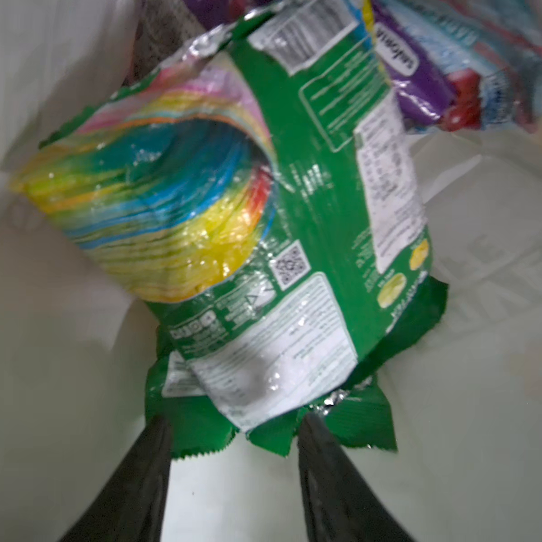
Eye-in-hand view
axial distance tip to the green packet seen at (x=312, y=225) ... 3.3 centimeters.
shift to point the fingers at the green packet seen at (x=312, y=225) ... 2.8 centimeters right, 5.2 centimeters up.
